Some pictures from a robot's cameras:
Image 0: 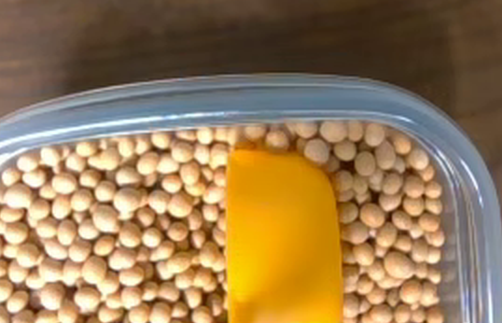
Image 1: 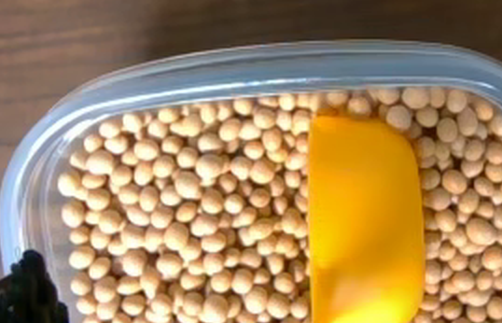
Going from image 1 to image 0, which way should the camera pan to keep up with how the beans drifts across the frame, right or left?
Left.
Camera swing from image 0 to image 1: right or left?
Left.
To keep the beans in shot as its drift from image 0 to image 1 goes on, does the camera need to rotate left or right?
Right.
